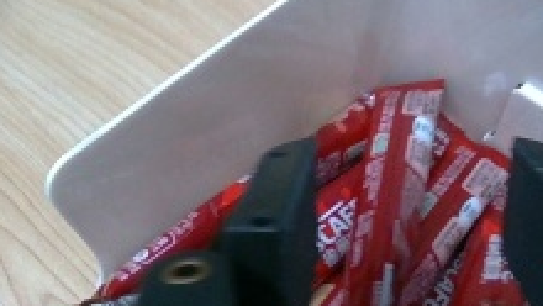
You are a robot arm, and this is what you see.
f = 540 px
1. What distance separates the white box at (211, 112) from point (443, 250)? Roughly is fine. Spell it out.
Eighty-two millimetres
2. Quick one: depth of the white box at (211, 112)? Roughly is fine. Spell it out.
One hundred fifty-three millimetres
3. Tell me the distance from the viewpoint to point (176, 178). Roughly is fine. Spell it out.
One hundred fifty-eight millimetres
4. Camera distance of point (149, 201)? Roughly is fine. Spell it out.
One hundred fifty-five millimetres
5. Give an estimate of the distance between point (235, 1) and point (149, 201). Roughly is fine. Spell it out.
One hundred ninety-seven millimetres
